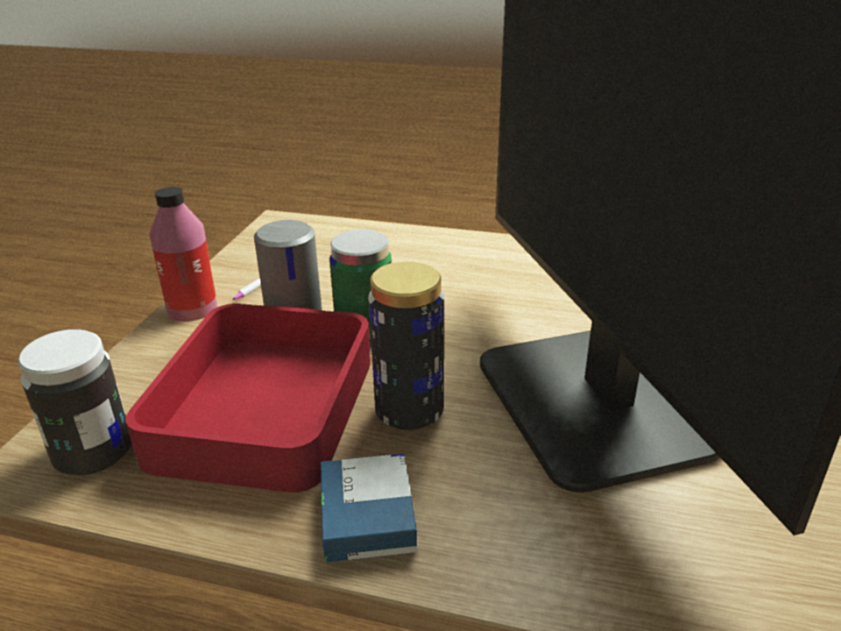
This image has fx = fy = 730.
[request] Is the distance from the camera to the bin at pixel (253, 397) greater than the distance to the monitor at pixel (677, 238)?
A) No
B) Yes
[reply] B
[request] closer to camera: the point at (542, 450) or the bottle at pixel (181, 258)?
A) the point at (542, 450)
B) the bottle at pixel (181, 258)
[reply] A
[request] Check whether the point at (310, 395) lies at a greater depth than the point at (90, 325).
A) Yes
B) No
[reply] B
[request] How far back from the lens is the point at (542, 254)?
A) 77 cm
B) 35 cm
[reply] A
[request] Does the can at pixel (288, 265) or the point at (654, 223) sit farther from the camera?
A) the point at (654, 223)
B) the can at pixel (288, 265)
[reply] B
